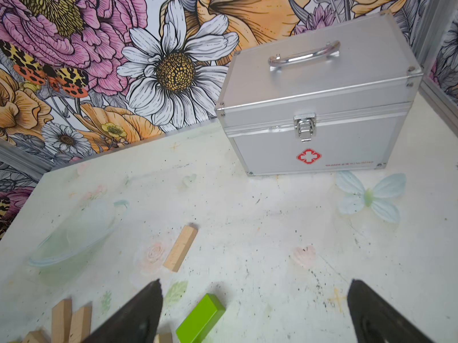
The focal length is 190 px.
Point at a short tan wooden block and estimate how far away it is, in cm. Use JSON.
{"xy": [177, 254], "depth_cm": 34.4}
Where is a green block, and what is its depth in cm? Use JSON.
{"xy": [208, 311], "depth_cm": 26.8}
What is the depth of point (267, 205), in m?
0.358
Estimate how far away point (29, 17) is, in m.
0.374
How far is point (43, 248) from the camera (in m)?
0.473
